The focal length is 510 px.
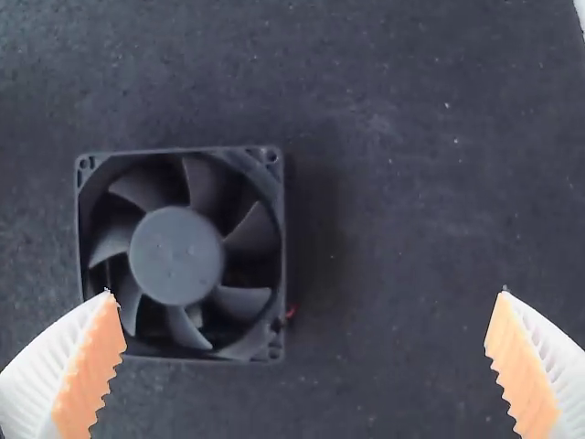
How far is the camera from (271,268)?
216 mm

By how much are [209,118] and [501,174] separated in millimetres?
144

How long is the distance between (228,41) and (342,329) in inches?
5.89

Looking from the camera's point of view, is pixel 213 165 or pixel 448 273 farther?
pixel 448 273

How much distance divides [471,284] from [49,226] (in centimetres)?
21.8

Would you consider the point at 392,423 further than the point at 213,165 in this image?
Yes

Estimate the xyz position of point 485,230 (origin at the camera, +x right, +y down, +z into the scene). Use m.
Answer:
(0.091, 0.000, 0.232)

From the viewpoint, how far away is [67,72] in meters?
0.228

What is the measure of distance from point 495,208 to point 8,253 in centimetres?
26.0

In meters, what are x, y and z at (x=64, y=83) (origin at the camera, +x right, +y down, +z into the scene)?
(-0.124, -0.078, 0.229)

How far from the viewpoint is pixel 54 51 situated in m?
0.227

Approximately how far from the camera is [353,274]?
0.771ft

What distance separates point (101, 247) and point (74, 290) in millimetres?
49

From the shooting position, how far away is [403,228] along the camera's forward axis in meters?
0.233

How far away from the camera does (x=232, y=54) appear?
0.227m

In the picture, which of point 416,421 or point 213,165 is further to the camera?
point 416,421

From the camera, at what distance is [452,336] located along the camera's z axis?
9.36 inches

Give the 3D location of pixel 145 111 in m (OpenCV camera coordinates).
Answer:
(-0.075, -0.058, 0.230)

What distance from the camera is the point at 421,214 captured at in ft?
0.761

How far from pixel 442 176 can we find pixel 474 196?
1.9cm

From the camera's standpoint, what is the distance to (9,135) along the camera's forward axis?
0.758 feet
